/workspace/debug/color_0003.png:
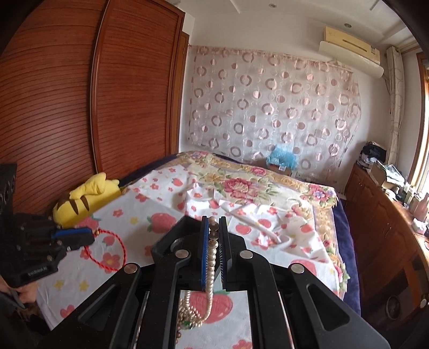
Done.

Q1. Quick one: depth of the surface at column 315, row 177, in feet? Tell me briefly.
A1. Roughly 6.0 feet from the viewpoint.

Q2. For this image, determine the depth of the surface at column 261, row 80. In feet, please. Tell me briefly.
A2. Approximately 5.5 feet.

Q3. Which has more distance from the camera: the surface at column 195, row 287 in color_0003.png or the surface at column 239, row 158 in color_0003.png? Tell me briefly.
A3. Farther: the surface at column 239, row 158 in color_0003.png

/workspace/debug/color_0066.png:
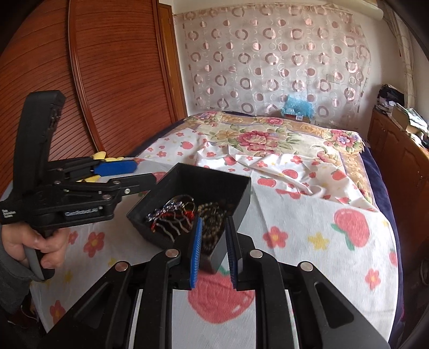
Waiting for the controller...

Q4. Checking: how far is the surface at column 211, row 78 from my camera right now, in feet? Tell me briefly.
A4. It's roughly 6.0 feet from the lens.

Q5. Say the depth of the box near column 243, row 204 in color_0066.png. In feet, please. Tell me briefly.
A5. I'd say 0.7 feet.

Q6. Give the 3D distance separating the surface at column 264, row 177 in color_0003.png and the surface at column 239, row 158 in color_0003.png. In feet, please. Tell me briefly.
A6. About 3.1 feet, straight-line.

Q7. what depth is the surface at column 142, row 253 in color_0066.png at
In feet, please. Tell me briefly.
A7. Approximately 0.7 feet.

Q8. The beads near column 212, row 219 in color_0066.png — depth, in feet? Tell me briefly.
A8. Around 0.7 feet.

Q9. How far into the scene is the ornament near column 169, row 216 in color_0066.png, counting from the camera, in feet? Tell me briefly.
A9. Depth: 0.8 feet.

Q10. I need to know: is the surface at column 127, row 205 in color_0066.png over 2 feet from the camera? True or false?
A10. false

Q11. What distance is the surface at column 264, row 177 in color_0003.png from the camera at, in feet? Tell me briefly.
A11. Its depth is about 4.4 feet.

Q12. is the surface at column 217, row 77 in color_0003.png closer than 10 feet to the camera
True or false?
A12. true

